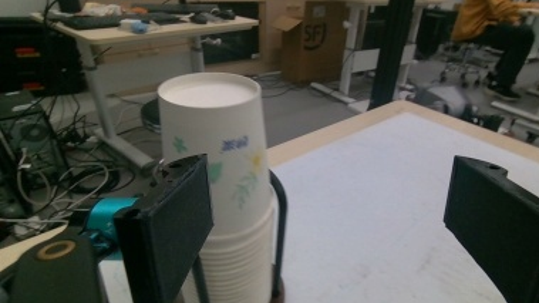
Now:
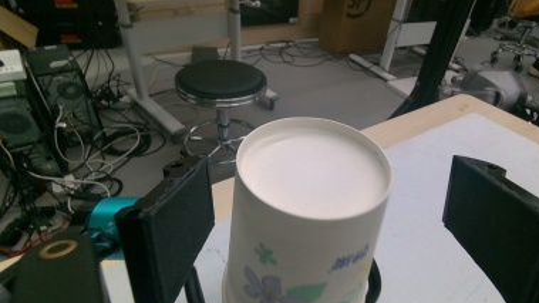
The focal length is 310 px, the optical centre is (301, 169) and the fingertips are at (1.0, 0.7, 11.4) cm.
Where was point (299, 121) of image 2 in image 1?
[208, 78]
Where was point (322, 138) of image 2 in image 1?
[219, 84]
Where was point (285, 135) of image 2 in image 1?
[195, 84]
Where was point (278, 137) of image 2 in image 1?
[193, 87]
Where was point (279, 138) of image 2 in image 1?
[194, 88]
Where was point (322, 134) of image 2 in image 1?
[220, 83]
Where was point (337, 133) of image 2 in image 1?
[235, 83]
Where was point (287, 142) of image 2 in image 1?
[199, 90]
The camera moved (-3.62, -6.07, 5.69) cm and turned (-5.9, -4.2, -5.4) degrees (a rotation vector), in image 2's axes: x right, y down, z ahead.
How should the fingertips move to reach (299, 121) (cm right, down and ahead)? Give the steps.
Match in image 1: (208, 78)
Lens distortion: small
With the camera's turn undone = (208, 78) rotated by (5.9, 4.2, 5.4) degrees = (240, 37)
Disparity in y = 37 − 121 = -84 px
Pixels from centre = 37 − 169 = -132 px
Depth = (focal length × move down − pixels from centre × move ahead) ÷ disparity = (310 × (-6.07) − (-132) × 5.69) ÷ (-84) = (-1881.7 − (-751.08)) ÷ (-84) = -1130.62 ÷ (-84) = 13.5 cm
Right of the camera = (x − centre x) × depth ÷ focal length = (299 − 301) × 13.5 ÷ 310 = -0.1 cm
Down from the camera = (y − centre y) × depth ÷ focal length = (121 − 169) × 13.5 ÷ 310 = -2.1 cm
Offset = (right, down, depth) − fingertips = (-0.1, -2.1, 13.5) − (1.0, 0.7, 11.4) = (-1.1, -2.8, 2.1) cm
Between the fingers? no
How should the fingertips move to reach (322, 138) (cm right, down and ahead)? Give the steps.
Match in image 1: (219, 84)
Lens distortion: small
With the camera's turn undone = (219, 84) rotated by (5.9, 4.2, 5.4) degrees = (250, 44)
Disparity in y = 44 − 138 = -94 px
Pixels from centre = 44 − 169 = -125 px
Depth = (focal length × move down − pixels from centre × move ahead) ÷ disparity = (310 × (-6.07) − (-125) × 5.69) ÷ (-94) = (-1881.7 − (-711.25)) ÷ (-94) = -1170.45 ÷ (-94) = 12.5 cm
Right of the camera = (x − centre x) × depth ÷ focal length = (322 − 301) × 12.5 ÷ 310 = 0.8 cm
Down from the camera = (y − centre y) × depth ÷ focal length = (138 − 169) × 12.5 ÷ 310 = -1.2 cm
Offset = (right, down, depth) − fingertips = (0.8, -1.2, 12.5) − (1.0, 0.7, 11.4) = (-0.2, -1.9, 1.1) cm
Between the fingers? no
